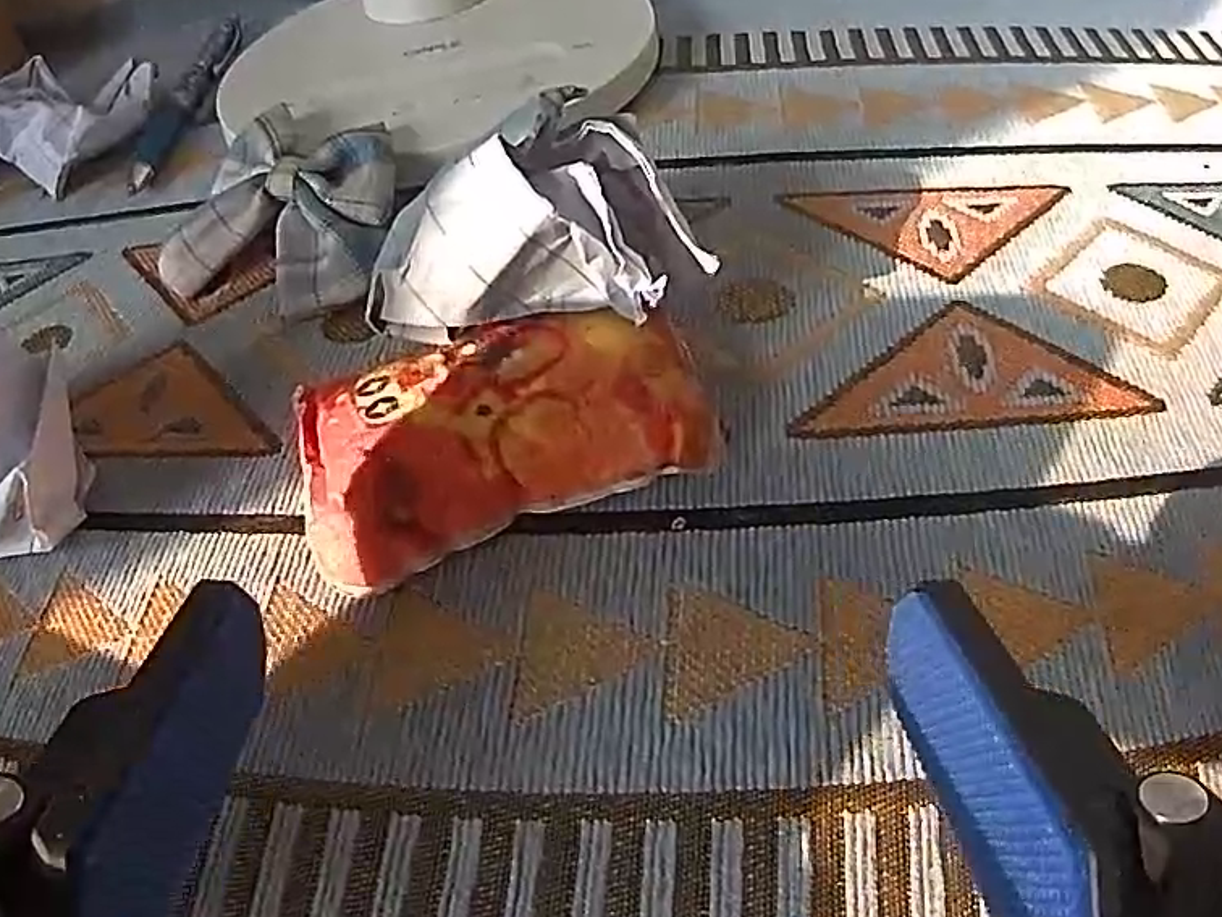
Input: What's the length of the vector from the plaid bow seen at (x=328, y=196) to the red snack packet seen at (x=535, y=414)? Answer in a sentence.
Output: My estimate is 108 mm.
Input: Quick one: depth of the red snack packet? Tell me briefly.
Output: About 190 mm.
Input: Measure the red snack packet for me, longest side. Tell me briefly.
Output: 80 mm.
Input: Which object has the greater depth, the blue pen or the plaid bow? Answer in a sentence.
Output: It's the blue pen.
